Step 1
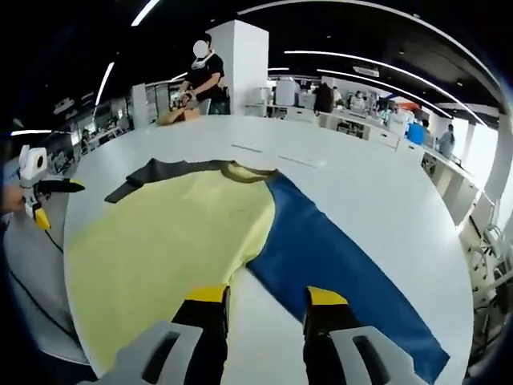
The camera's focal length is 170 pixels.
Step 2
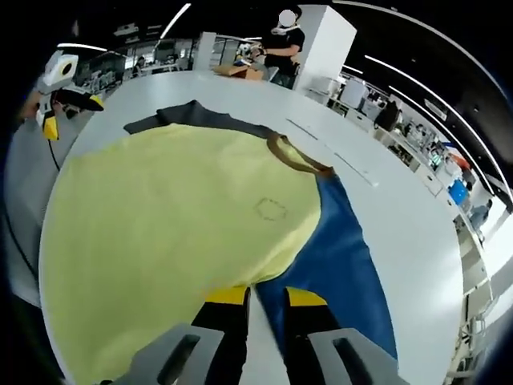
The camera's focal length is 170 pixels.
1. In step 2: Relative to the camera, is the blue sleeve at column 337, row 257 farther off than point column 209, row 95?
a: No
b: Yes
a
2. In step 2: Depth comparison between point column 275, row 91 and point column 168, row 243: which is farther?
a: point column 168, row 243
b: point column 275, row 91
b
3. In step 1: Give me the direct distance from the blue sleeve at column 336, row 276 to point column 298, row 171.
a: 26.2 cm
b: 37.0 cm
a
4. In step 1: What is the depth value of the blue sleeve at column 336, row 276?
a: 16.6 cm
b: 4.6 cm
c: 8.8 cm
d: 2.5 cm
a
